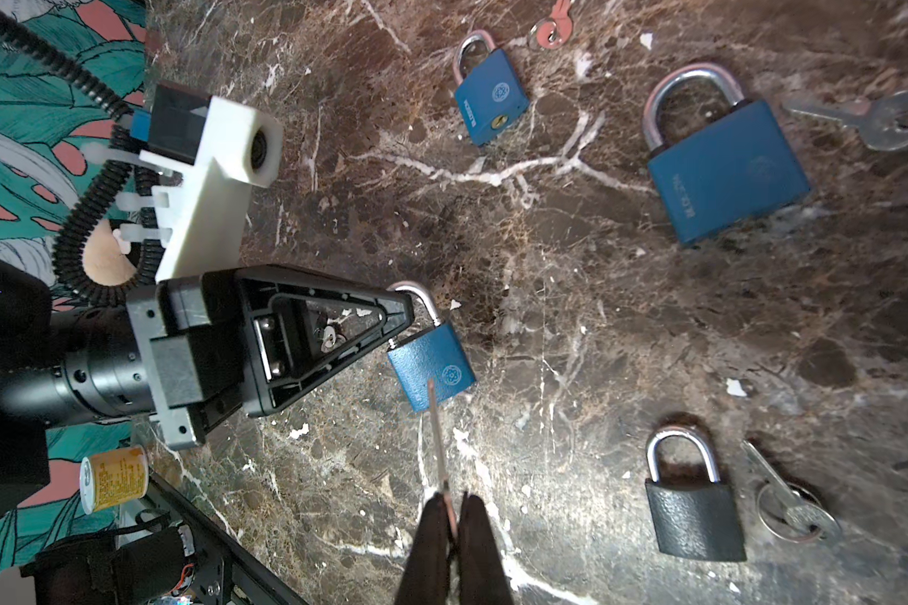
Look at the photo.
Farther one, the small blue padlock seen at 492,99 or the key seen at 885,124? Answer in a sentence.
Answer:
Measured from the camera, the farther of the small blue padlock seen at 492,99 and the key seen at 885,124 is the small blue padlock.
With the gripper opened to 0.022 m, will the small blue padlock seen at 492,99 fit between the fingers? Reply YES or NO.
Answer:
NO
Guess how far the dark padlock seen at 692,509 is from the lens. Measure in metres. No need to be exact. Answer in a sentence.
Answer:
The dark padlock seen at 692,509 has a depth from the camera of 0.16 m.
